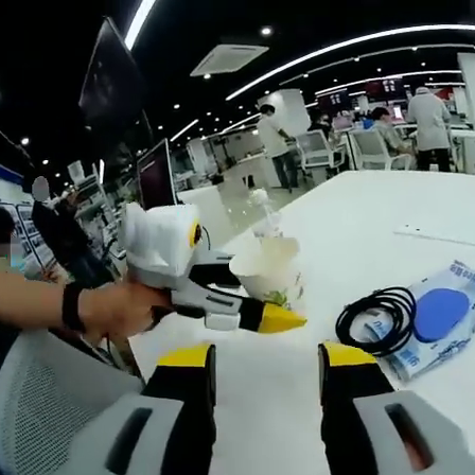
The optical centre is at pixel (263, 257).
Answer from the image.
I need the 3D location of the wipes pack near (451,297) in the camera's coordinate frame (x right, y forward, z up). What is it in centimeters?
(26.6, 23.6, -6.8)
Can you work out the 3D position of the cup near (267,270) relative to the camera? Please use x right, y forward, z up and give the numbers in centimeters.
(0.2, 19.8, -1.8)
